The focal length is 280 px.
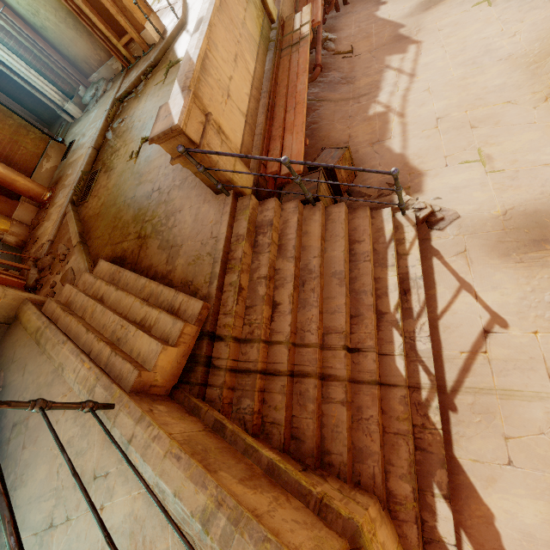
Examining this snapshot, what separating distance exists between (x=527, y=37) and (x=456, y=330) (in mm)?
6389

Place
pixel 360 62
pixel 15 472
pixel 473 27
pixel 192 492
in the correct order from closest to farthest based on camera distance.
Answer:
pixel 192 492 < pixel 15 472 < pixel 473 27 < pixel 360 62

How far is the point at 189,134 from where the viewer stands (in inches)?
129

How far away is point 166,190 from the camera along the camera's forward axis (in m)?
5.07

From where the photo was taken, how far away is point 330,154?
4980 millimetres

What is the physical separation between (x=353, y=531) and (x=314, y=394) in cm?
126

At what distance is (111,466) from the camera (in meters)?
2.37

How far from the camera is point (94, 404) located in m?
2.40

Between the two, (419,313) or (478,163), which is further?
(478,163)

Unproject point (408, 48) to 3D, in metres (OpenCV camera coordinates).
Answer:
(3.46, -5.86, 7.12)

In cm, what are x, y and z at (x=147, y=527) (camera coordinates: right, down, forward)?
(-92, 182, 199)

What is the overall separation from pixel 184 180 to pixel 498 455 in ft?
18.5

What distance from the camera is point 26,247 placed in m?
7.23

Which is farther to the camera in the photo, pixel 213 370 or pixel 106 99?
pixel 106 99

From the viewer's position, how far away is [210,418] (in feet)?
9.18

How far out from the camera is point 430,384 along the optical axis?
10.5 ft

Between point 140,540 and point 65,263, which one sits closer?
point 140,540

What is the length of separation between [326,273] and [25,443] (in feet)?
13.4

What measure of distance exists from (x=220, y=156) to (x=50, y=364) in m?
3.47

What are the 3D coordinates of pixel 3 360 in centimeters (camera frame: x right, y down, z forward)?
(-416, 131, 421)

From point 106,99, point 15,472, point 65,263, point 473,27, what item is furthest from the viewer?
point 106,99

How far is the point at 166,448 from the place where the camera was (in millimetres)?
2125

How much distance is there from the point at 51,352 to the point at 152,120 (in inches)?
225
